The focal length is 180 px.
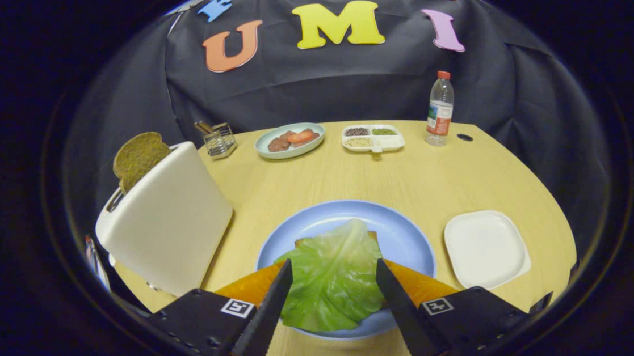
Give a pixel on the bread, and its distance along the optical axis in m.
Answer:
(305,242), 0.209 m

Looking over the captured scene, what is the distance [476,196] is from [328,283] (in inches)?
12.13

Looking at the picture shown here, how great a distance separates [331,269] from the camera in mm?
169

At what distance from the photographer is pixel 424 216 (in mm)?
234

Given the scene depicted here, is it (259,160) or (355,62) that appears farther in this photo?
(355,62)

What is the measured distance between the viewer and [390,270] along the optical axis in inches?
4.29

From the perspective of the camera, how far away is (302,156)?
1.473 feet

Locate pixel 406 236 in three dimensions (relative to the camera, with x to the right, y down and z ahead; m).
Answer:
(0.110, 0.084, 0.198)

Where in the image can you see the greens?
[334, 275]

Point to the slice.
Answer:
(138,157)

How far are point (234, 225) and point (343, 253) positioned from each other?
0.642 ft

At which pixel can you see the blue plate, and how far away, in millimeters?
[401,237], 201 millimeters

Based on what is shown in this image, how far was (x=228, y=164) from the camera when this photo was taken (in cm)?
48.8

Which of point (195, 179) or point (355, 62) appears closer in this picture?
point (195, 179)

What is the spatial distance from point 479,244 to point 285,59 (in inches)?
34.68

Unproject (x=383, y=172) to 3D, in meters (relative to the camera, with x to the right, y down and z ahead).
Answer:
(0.132, -0.013, 0.347)

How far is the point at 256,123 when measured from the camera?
78.5 centimetres

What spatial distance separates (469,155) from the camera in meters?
0.356

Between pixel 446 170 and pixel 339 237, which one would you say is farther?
pixel 446 170

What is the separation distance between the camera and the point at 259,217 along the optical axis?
0.291 meters

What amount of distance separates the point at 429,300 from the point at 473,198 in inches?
11.33

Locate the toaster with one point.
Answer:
(166, 219)
